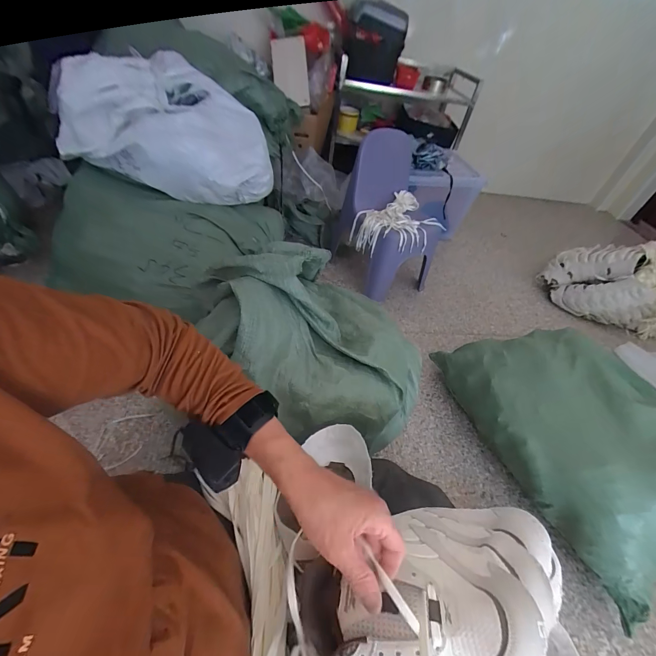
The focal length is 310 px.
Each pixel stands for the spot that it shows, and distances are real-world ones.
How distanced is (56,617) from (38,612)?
0.044 ft

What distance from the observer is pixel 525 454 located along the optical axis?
0.80 meters

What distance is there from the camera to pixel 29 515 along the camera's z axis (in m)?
0.20

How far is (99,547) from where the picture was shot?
236 millimetres

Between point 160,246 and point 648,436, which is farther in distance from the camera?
point 160,246

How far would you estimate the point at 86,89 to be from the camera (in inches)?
34.40

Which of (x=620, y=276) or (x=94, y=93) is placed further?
(x=620, y=276)

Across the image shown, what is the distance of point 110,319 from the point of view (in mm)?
275

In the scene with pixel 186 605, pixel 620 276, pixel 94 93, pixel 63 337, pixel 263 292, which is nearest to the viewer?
pixel 63 337

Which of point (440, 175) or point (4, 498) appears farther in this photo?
point (440, 175)

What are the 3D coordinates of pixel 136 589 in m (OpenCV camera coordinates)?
(-0.153, 0.209, 0.250)

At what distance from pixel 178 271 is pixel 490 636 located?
0.98 metres

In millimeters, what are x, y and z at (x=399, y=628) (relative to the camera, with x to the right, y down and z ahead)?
(65, 272, 285)

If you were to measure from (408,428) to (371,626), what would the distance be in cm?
75.5

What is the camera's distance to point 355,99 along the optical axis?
1.57 m

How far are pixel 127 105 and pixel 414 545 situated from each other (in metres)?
1.25

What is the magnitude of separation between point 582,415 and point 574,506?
0.21m

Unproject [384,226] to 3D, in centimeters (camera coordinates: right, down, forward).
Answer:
(22.0, -39.5, 121.4)

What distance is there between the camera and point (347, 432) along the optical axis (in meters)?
0.57

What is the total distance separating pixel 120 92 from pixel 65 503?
3.699 feet

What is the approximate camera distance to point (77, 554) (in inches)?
8.66

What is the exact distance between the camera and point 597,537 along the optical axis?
2.264 ft

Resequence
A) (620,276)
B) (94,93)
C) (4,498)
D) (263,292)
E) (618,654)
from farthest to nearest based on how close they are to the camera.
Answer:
1. (620,276)
2. (94,93)
3. (618,654)
4. (263,292)
5. (4,498)
